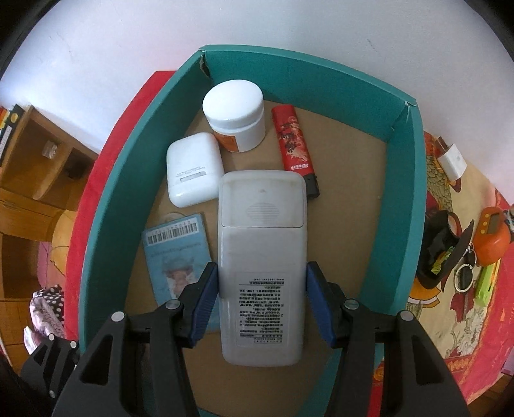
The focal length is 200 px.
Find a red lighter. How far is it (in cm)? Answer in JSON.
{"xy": [293, 146], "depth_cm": 13.5}
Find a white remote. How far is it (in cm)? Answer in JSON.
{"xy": [262, 256], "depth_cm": 10.7}
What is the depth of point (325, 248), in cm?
13.0
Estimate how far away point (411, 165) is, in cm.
9.1
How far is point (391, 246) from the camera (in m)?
0.10
